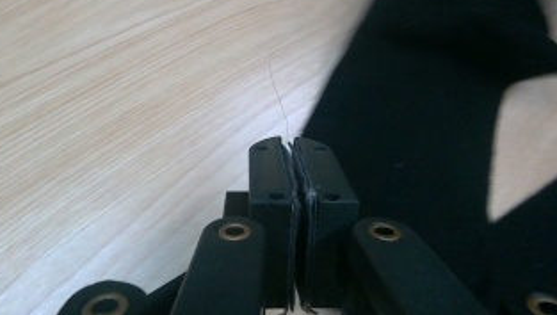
the spot at pixel <79, 214> depth (from camera): 14.7 cm
the spot at pixel <264, 24> depth (from camera): 21.0 cm
the spot at pixel <109, 70> depth (from camera): 18.5 cm
